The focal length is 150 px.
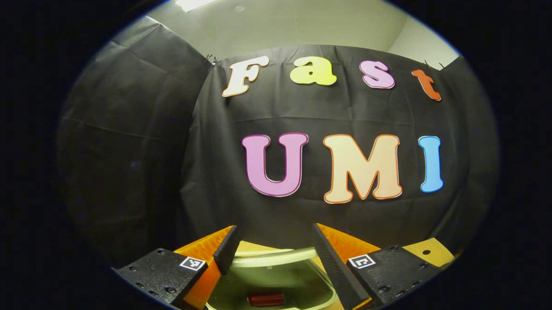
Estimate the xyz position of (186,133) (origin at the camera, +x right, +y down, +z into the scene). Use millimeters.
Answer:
(-500, -142, 724)

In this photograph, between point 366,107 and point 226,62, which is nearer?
point 366,107

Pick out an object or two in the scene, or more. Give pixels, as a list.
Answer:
- red pop can [265, 299]
- wooden tabletop [428, 252]
- pale green bin [276, 283]

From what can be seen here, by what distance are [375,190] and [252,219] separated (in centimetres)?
59.4

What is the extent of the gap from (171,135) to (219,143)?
0.875ft

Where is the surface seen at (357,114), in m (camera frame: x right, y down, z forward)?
(0.356, -0.205, 0.570)

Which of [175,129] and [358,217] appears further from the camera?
[175,129]

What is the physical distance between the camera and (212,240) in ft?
0.343

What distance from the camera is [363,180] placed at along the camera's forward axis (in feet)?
1.721

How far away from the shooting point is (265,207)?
0.650 meters

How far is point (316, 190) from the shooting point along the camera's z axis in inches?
22.90

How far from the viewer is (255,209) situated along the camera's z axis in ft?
2.188

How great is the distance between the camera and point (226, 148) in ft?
2.377

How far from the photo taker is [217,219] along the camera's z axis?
0.729 m

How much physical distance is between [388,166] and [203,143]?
0.916 m

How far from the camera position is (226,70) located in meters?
0.791

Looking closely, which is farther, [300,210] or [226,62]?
[226,62]
